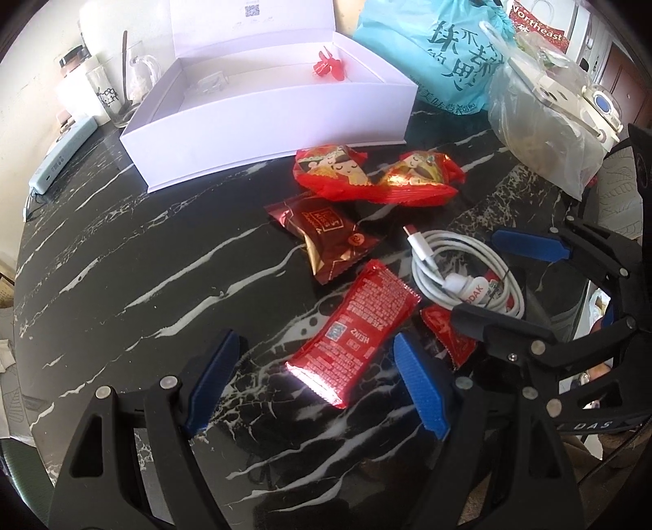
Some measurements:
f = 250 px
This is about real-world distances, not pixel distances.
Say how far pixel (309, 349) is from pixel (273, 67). It's about 0.358m.
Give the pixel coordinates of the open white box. (261, 110)
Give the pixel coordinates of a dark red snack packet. (326, 241)
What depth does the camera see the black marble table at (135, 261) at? Roughly 0.141m.
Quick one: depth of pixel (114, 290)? 0.131m, roughly.
